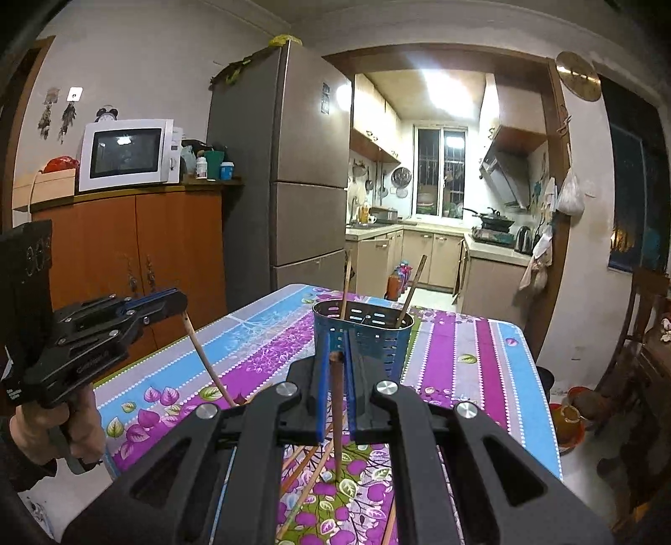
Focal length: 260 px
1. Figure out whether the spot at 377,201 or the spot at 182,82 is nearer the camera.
The spot at 182,82.
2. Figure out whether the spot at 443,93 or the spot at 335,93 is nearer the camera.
The spot at 335,93.
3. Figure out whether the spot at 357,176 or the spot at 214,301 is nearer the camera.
The spot at 214,301.
